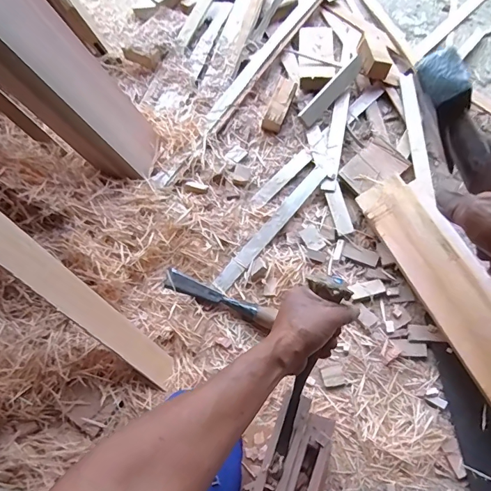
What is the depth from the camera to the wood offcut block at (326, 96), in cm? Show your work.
Edge pixels: (361, 61), (302, 124)
Real size across the view ~ 19.1 cm
Size in pixels = sqrt((361 - 302)**2 + (124 - 61)**2) = 86 px
Focal length ~ 410 px
Distance = focal length * real size / size in pixels = 410 * 19.1 / 86 = 91.1 cm
